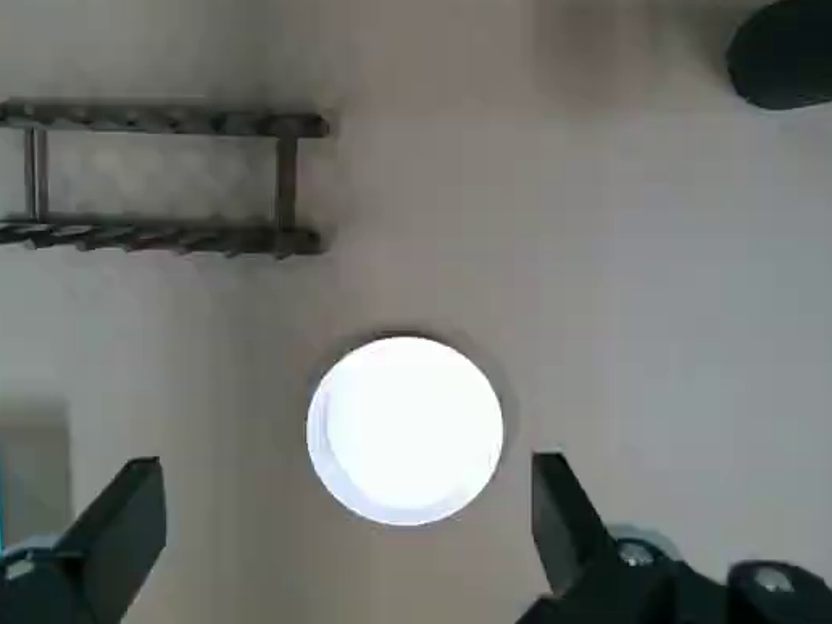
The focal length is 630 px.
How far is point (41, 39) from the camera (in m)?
0.571
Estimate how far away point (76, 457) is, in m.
0.611
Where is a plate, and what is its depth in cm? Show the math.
Position in the image: (403, 429)
Endpoints: (336, 499), (472, 363)
Size in pixels = √((472 − 336)² + (499 − 363)²) = 192 px
Real size ≈ 18.7 cm
Depth = focal length × real size ÷ size in pixels = 630 × 18.7 ÷ 192 = 61.4 cm
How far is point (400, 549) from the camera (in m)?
0.616
